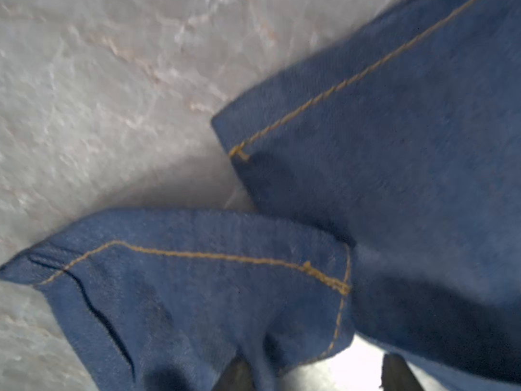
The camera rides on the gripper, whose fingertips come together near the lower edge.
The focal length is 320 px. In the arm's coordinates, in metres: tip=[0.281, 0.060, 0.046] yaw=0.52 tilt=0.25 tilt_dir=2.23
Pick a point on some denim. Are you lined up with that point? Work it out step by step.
Denim: at (507, 162)
Spot straight below the gripper: (307, 303)
Offset right in the image ~ 0.071 m
Offset up in the image ~ 0.055 m
Image right, in the arm's axes = (cos(yaw), sin(yaw)) = (cos(0.52), sin(0.52)) = (0.868, 0.497)
Image up, in the arm's axes = (-sin(yaw), cos(yaw)) = (-0.497, 0.868)
Move = offset right * image right + offset up * image up = 0.071 * (0.868, 0.497) + 0.055 * (-0.497, 0.868) = (0.034, 0.083) m
Target = tip + move = (0.281, 0.060) + (0.034, 0.083) = (0.315, 0.143) m
Distance to move = sqrt(0.034**2 + 0.083**2) = 0.090 m
Lined up (within 0.02 m)? 0.090 >= 0.02, so no
